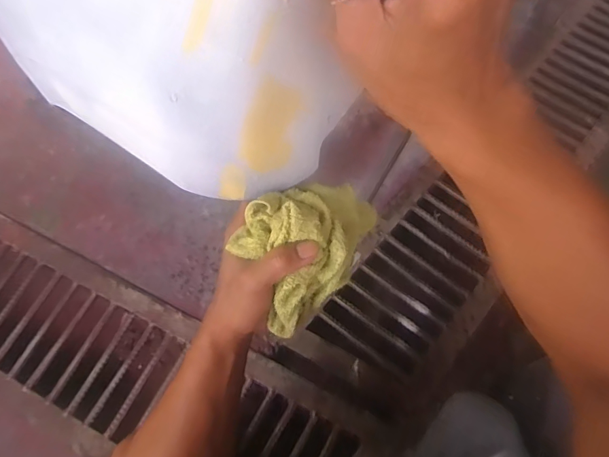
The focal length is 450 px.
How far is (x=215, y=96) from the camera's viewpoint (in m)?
0.291

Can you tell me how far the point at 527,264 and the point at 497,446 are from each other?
0.451 meters

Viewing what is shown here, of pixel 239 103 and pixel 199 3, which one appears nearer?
pixel 199 3

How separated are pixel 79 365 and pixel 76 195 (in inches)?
15.27

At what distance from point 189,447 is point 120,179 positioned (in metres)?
0.815

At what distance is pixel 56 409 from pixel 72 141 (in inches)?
24.06

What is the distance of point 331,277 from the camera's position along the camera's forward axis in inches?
14.83

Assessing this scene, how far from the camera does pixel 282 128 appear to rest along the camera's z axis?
0.320 metres

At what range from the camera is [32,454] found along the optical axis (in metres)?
0.920

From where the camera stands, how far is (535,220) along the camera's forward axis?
0.258m

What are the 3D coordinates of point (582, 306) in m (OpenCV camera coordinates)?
(0.164, 0.046, 0.266)

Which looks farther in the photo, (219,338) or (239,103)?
(219,338)

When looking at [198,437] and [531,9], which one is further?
[531,9]

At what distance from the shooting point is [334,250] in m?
0.369

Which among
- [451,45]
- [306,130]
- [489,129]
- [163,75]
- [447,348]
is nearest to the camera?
[451,45]

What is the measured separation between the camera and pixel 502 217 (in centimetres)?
26.8

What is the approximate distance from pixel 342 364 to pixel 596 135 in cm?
86.4

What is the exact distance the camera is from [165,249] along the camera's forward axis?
3.293 feet

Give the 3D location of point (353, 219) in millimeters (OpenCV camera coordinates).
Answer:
(44, -8, 404)

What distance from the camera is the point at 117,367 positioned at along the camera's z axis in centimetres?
96.3

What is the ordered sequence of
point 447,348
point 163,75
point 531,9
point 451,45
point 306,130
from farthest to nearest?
1. point 531,9
2. point 447,348
3. point 306,130
4. point 163,75
5. point 451,45

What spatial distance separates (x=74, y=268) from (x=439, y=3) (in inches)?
40.69

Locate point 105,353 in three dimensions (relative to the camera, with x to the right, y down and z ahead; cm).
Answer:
(-42.5, 26.7, 96.6)
